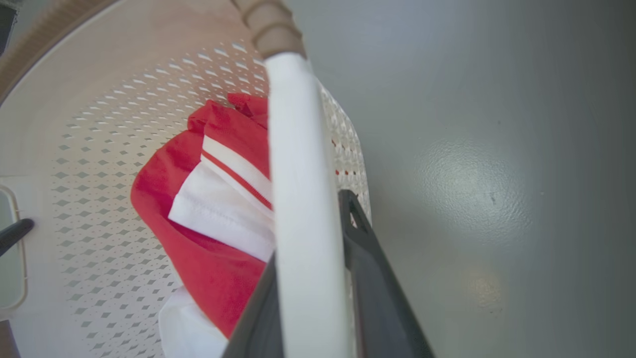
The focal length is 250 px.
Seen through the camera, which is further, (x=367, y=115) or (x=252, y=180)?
(x=367, y=115)

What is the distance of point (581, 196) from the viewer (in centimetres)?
14.6

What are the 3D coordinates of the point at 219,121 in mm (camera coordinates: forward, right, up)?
(163, -66, 39)

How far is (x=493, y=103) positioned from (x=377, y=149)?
0.283ft

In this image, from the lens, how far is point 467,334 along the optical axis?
17.3 centimetres

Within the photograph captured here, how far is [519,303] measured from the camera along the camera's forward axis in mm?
160

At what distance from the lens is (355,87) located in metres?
0.208

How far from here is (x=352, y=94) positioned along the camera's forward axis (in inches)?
8.22

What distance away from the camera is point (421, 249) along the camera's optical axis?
0.604ft

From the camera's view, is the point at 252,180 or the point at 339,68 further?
the point at 339,68

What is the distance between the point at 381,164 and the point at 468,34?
4.51 inches

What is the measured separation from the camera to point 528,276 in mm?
158

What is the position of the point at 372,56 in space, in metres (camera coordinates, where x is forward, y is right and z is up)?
(0.204, 0.047, 0.104)

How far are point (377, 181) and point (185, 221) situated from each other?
0.142 meters

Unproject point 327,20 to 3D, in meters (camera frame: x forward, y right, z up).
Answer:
(0.223, 0.009, 0.148)

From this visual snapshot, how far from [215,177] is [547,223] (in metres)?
0.219

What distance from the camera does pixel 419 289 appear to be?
186 mm

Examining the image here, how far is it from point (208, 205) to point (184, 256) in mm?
33

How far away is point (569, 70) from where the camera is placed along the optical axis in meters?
0.148

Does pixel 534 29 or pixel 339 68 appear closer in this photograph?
pixel 534 29

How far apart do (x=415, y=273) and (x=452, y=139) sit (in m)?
0.105
